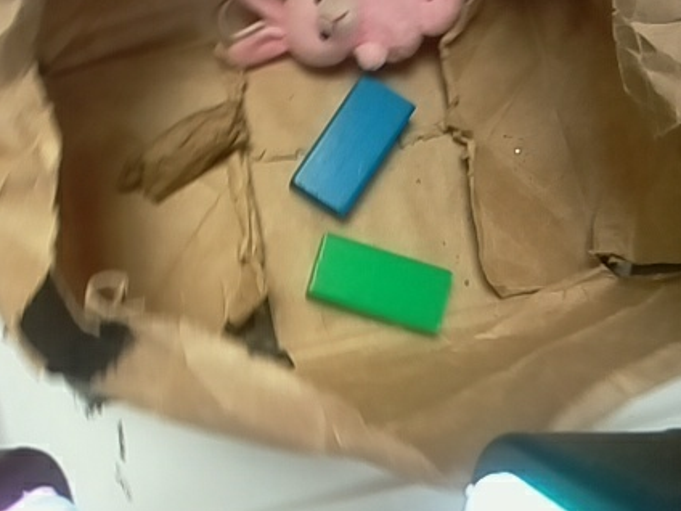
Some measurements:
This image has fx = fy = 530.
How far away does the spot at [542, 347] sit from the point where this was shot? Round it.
~21 cm
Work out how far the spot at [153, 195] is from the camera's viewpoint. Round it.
~24 cm
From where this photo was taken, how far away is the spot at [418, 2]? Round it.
~25 cm
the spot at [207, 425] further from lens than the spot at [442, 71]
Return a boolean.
false
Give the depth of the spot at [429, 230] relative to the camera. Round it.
~26 cm
